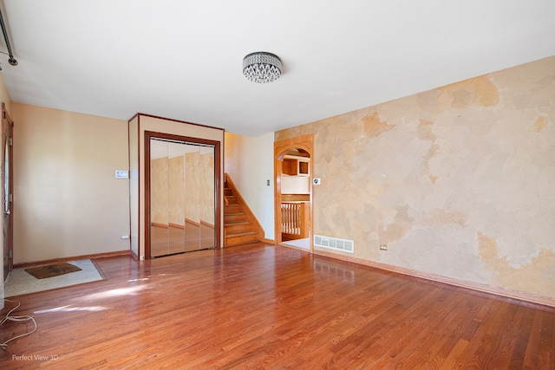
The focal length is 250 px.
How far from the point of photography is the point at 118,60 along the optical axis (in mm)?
2721

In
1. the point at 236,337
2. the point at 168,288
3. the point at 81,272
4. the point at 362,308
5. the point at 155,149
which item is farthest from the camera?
the point at 155,149

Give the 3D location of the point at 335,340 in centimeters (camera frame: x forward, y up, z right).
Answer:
(208, -128, 47)

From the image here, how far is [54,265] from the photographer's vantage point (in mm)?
4180

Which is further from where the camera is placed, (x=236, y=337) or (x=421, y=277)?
(x=421, y=277)

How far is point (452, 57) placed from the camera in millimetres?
2723

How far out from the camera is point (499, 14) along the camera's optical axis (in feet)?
6.78

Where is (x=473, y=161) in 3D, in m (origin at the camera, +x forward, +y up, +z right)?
(3.21, 0.30, 2.48)

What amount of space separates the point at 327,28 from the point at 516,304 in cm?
347

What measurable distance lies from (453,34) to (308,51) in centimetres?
132

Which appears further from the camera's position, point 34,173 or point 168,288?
point 34,173

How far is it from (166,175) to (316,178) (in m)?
2.94

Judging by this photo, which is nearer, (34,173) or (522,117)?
(522,117)

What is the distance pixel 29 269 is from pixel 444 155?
643 cm

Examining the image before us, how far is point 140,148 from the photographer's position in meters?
4.61

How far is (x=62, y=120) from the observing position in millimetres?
4480

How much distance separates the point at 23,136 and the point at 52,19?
10.3ft

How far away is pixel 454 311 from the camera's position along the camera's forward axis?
260 cm

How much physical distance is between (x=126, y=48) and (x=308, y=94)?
2.30 meters

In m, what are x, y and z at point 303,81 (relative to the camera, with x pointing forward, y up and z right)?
(3.27, 1.34, 0.33)

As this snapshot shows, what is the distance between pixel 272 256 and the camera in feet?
16.1

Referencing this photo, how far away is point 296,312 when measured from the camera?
2.57 metres

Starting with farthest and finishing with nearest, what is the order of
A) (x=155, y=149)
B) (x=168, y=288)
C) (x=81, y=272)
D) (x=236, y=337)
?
(x=155, y=149) > (x=81, y=272) > (x=168, y=288) > (x=236, y=337)
